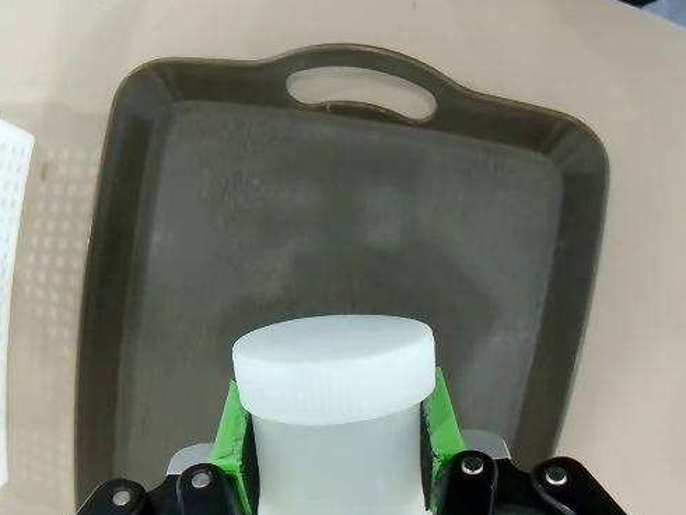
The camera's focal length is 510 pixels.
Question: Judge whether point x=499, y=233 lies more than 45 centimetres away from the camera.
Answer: no

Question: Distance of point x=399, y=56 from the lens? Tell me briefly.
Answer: Roughly 25.2 centimetres.

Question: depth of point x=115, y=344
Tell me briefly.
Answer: Close to 28.8 centimetres.

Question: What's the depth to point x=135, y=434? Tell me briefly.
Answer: Approximately 29.9 centimetres.

